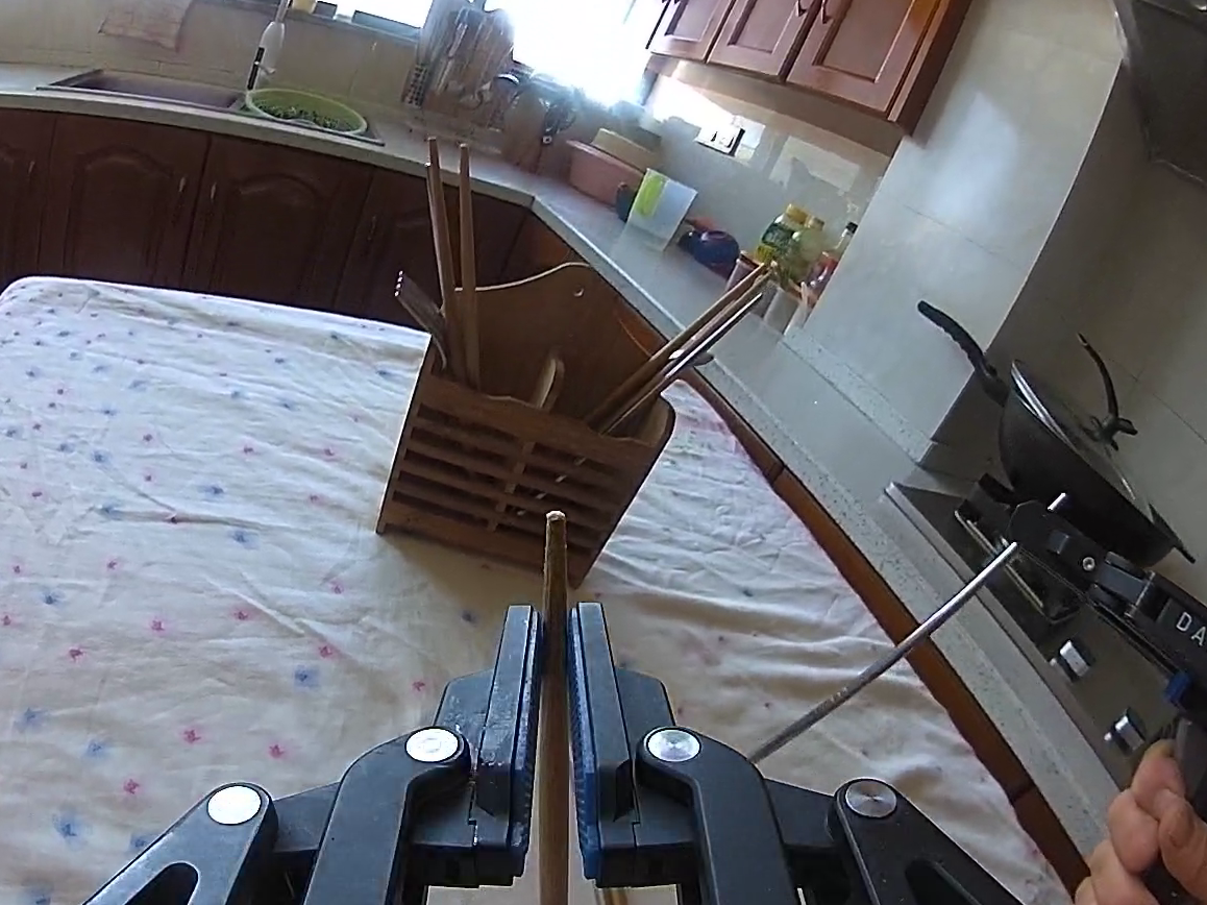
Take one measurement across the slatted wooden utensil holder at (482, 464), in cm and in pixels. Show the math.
True size: about 19.0 cm
Edges: (500, 558), (584, 266)
Size in pixels = sqrt((584 - 500)^2 + (558 - 266)^2) = 304 px
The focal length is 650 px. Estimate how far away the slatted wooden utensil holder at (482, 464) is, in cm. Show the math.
Distance = focal length * true size / size in pixels = 650 * 19.0 / 304 = 40.6 cm
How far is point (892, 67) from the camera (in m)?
0.83
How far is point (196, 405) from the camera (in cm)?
41.3
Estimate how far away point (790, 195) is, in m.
1.39
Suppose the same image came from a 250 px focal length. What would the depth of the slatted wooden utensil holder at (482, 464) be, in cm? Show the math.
Distance = focal length * true size / size in pixels = 250 * 19.0 / 304 = 15.6 cm
